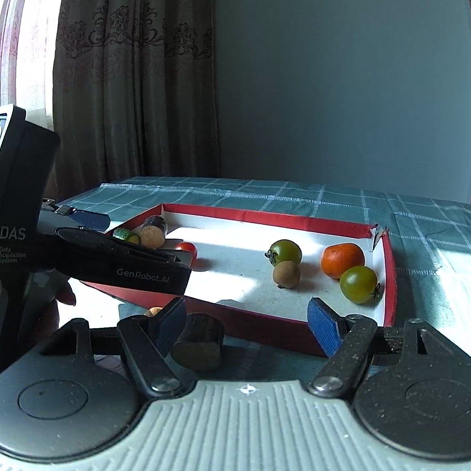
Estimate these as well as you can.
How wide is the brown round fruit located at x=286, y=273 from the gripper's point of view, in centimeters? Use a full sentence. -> The true width of the brown round fruit located at x=286, y=273 is 2.7 centimeters.
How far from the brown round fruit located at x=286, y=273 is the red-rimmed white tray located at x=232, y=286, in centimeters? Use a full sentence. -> The Euclidean distance from the red-rimmed white tray located at x=232, y=286 to the brown round fruit located at x=286, y=273 measures 5.6 centimeters.
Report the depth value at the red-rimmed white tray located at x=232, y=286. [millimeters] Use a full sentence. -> The depth of the red-rimmed white tray located at x=232, y=286 is 276 millimeters.
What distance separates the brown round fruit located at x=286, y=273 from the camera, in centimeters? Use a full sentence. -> From the viewpoint of this photo, the brown round fruit located at x=286, y=273 is 26.2 centimeters away.
